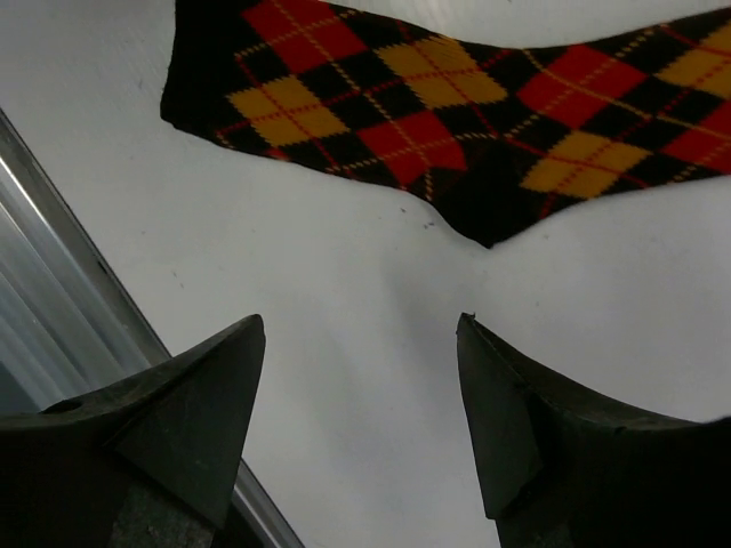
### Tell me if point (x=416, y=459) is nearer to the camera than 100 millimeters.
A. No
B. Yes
A

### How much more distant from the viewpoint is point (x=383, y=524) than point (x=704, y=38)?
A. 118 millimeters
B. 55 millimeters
A

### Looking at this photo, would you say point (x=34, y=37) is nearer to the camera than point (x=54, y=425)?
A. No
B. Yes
A

